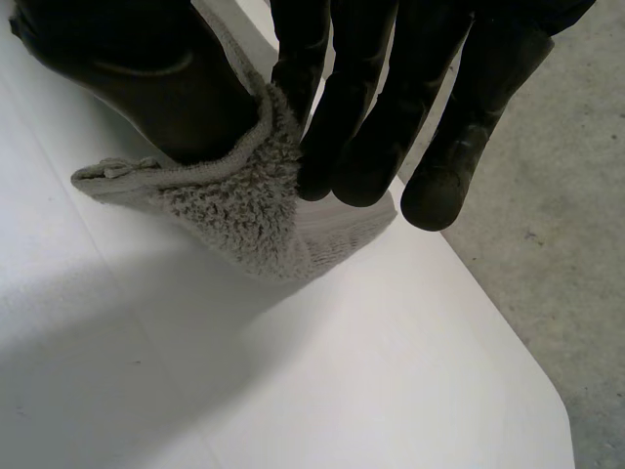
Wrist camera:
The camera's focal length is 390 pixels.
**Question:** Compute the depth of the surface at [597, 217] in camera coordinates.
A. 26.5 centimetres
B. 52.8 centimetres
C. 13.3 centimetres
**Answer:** B.

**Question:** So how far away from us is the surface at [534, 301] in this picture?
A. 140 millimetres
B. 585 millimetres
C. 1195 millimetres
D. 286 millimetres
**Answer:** B.

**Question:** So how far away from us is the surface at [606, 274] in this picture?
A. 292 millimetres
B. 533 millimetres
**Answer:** B.

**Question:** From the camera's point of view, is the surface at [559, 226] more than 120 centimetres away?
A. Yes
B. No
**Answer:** B.

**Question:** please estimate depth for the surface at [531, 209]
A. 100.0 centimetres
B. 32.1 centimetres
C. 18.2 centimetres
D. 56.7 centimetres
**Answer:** D.

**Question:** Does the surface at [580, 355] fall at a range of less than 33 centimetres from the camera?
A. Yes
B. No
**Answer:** B.

